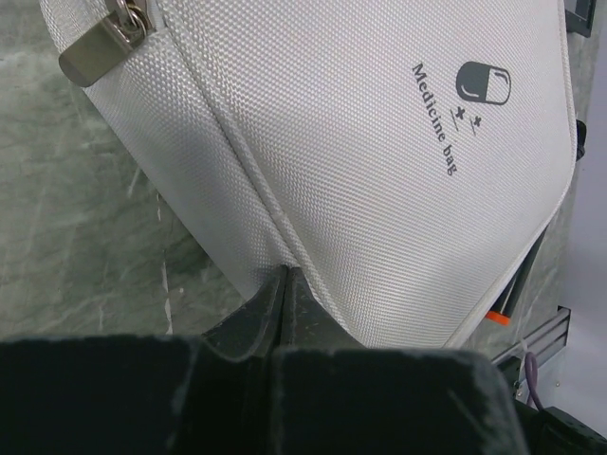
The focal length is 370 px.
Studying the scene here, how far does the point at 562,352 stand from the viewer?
2.094 feet

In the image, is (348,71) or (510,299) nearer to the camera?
(348,71)

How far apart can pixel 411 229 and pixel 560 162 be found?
0.144m

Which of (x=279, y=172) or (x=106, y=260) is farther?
(x=106, y=260)

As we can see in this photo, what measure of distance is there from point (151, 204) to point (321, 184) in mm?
99

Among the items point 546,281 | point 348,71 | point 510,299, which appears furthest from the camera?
point 546,281

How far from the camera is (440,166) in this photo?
172mm

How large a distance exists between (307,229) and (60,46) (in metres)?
0.124

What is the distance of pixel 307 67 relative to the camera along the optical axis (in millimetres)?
129

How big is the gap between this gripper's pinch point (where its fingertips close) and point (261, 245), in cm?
1.9

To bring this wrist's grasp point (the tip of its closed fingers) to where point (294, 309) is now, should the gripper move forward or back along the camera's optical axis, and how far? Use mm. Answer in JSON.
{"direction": "back", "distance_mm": 52}

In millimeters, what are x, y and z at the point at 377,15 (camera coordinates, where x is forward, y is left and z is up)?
(141, -29, 82)

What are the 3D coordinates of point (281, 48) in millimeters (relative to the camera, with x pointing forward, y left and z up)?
(124, 7, 61)

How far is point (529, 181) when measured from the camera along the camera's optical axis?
219 mm

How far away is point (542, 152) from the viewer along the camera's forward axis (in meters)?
0.222

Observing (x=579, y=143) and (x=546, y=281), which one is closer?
(x=579, y=143)

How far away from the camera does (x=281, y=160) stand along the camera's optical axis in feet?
0.423

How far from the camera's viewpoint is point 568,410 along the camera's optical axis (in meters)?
0.648

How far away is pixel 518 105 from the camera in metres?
0.198

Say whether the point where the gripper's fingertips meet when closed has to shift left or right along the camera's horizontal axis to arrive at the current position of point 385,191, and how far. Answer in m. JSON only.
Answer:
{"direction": "right", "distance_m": 0.041}

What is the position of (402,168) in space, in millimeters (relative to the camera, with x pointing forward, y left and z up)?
(159, -43, 26)

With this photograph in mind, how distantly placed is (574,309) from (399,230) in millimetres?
620

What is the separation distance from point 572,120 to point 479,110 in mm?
107

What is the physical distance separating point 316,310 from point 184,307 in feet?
0.446

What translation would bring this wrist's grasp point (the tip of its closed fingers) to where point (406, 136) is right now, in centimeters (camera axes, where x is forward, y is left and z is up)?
(0.8, -5.0, 5.7)

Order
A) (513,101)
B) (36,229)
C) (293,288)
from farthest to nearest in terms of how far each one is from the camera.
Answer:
(513,101) → (36,229) → (293,288)

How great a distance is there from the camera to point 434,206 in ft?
0.572
